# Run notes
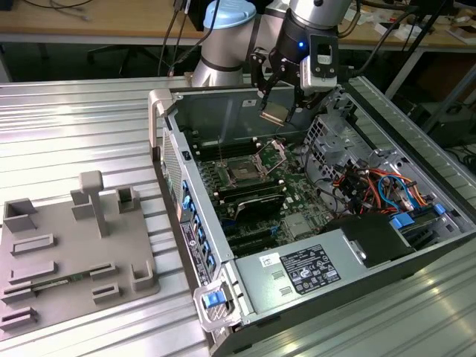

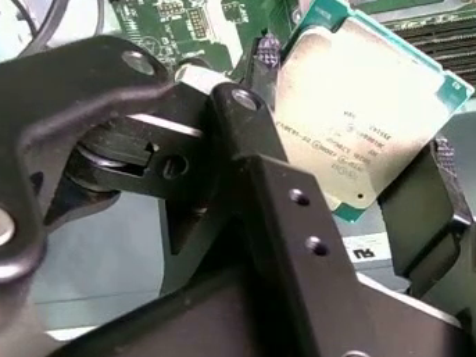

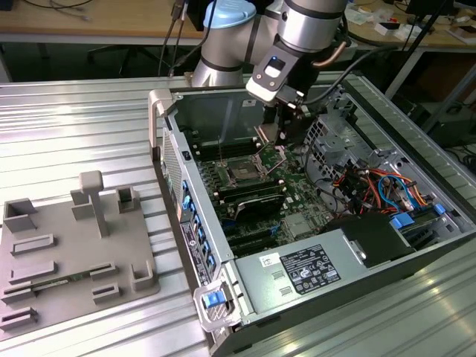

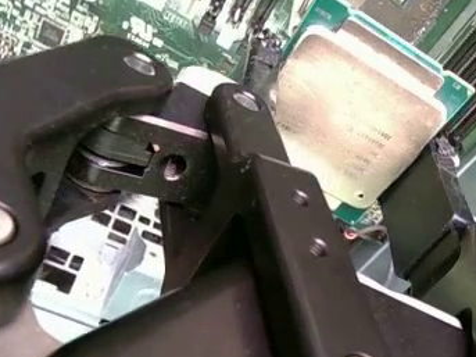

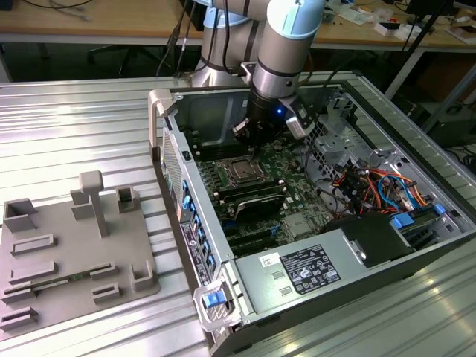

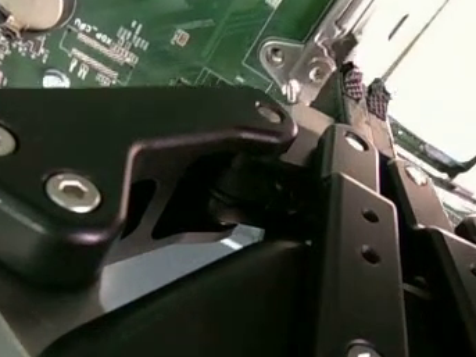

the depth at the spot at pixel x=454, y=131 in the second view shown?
The z-distance from the camera to the spot at pixel x=454, y=131 in the second view shown is 29.4 centimetres.

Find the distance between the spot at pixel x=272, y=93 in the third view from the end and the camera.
The spot at pixel x=272, y=93 in the third view from the end is at a depth of 13.8 centimetres.

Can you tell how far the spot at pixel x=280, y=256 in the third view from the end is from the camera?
The depth of the spot at pixel x=280, y=256 in the third view from the end is 7.7 centimetres.

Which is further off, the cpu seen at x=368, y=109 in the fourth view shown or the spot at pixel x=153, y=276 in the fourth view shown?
Of the cpu seen at x=368, y=109 in the fourth view shown and the spot at pixel x=153, y=276 in the fourth view shown, the one farther from the camera is the spot at pixel x=153, y=276 in the fourth view shown.

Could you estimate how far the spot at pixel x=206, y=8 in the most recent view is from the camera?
In camera coordinates, the spot at pixel x=206, y=8 in the most recent view has a depth of 16.2 centimetres.

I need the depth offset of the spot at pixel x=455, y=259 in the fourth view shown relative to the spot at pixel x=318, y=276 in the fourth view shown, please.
The depth of the spot at pixel x=455, y=259 in the fourth view shown exceeds that of the spot at pixel x=318, y=276 in the fourth view shown by 4.5 centimetres.

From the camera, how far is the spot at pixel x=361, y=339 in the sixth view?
The spot at pixel x=361, y=339 in the sixth view lies at roughly 7.0 centimetres from the camera.

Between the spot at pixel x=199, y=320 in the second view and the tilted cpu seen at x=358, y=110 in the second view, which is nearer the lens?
In the comparison between the tilted cpu seen at x=358, y=110 in the second view and the spot at pixel x=199, y=320 in the second view, the closer to the camera is the spot at pixel x=199, y=320 in the second view.

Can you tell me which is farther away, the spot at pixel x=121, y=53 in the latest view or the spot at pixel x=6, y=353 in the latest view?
From the camera's viewpoint, the farther of the spot at pixel x=121, y=53 in the latest view and the spot at pixel x=6, y=353 in the latest view is the spot at pixel x=121, y=53 in the latest view.

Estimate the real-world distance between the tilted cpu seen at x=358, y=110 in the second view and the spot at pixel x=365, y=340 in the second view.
The tilted cpu seen at x=358, y=110 in the second view and the spot at pixel x=365, y=340 in the second view are 8.5 centimetres apart.

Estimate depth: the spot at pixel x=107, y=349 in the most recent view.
The spot at pixel x=107, y=349 in the most recent view is at a depth of 6.4 centimetres.

